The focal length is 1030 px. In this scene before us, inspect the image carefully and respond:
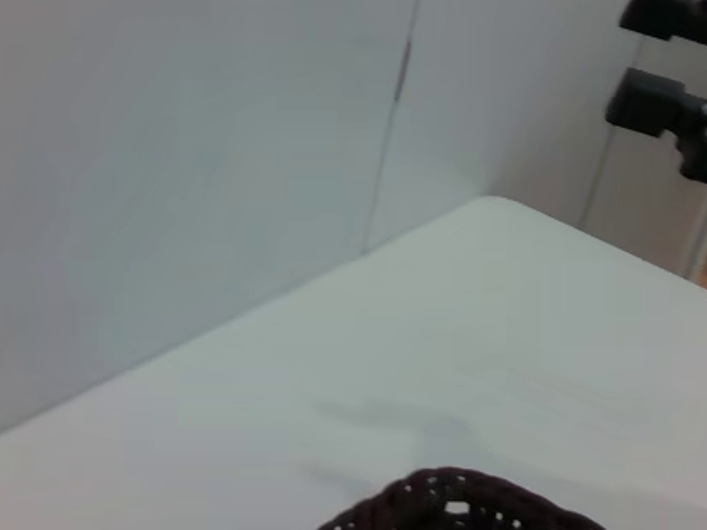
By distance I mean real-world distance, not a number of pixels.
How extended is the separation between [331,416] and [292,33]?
0.215 metres

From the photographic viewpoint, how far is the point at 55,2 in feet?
1.375

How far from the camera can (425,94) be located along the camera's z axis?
71.2 cm

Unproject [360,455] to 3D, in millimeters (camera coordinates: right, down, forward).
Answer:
(3, 103, 567)

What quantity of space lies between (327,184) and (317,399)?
0.472ft

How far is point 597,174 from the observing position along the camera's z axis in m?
1.074

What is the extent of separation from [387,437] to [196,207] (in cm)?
16.7

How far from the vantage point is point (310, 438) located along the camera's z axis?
571 millimetres

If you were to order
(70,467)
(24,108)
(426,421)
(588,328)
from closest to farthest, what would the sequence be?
1. (24,108)
2. (70,467)
3. (426,421)
4. (588,328)

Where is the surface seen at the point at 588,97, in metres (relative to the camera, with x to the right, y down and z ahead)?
(0.213, -0.153, 0.965)

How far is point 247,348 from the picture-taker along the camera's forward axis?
2.069ft

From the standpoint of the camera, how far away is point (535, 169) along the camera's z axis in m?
0.942

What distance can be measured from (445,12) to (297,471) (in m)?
0.319

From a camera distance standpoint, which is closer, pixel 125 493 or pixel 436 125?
pixel 125 493

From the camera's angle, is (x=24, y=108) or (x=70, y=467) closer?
(x=24, y=108)

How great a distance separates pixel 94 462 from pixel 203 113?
186mm

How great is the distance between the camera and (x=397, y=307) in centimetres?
70.7

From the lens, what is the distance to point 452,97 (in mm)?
748

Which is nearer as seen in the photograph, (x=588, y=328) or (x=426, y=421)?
(x=426, y=421)

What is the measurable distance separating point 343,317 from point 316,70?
172 millimetres

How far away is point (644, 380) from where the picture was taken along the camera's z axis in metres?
0.693

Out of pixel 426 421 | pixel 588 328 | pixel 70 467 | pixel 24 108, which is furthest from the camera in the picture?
pixel 588 328

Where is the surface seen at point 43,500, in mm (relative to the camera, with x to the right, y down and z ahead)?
(-147, 112, 489)
